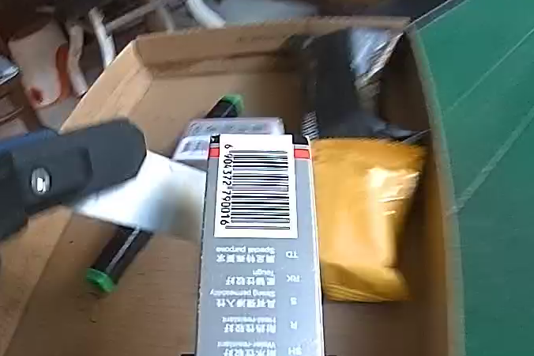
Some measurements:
Input: What does the barcode at [257, 172] measure across?
a) 0.125 m
b) 0.019 m
c) 0.067 m
d) 0.036 m
Output: b
Input: The barcode at [257, 172] and the black marker at [125, 243]: which is further from the camera?
a) the black marker
b) the barcode
Output: a
Input: What is the direct line distance between the black marker at [125, 243] and the barcode at [257, 172]?
a) 0.252 m
b) 0.123 m
Output: b
